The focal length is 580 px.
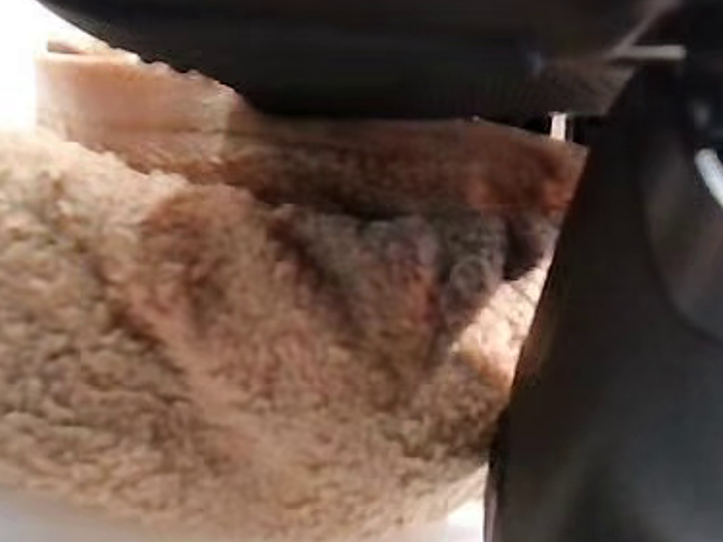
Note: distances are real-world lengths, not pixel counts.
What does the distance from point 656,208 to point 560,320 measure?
0.024 m

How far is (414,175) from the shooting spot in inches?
3.15

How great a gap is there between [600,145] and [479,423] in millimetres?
42

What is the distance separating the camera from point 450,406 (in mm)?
80

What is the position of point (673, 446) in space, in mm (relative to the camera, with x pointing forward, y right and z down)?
(65, 37, 21)

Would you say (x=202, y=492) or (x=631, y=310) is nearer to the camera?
(x=631, y=310)

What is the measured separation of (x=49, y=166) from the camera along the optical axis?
0.278ft

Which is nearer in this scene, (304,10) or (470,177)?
(304,10)

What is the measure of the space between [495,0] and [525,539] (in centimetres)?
7.2

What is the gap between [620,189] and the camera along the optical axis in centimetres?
6.0

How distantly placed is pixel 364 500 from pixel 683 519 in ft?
0.142

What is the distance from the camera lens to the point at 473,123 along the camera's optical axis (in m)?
0.081

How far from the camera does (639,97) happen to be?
60 millimetres

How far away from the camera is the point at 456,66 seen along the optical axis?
0.066m

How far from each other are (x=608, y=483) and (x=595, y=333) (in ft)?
0.070

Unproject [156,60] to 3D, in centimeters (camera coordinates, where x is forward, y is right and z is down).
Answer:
(7.6, -2.4, -2.6)

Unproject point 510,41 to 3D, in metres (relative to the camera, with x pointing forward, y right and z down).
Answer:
(0.059, 0.015, -0.024)

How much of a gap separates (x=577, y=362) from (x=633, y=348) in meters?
0.010

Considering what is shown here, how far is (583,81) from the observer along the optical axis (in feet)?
0.222

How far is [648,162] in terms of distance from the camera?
0.184ft
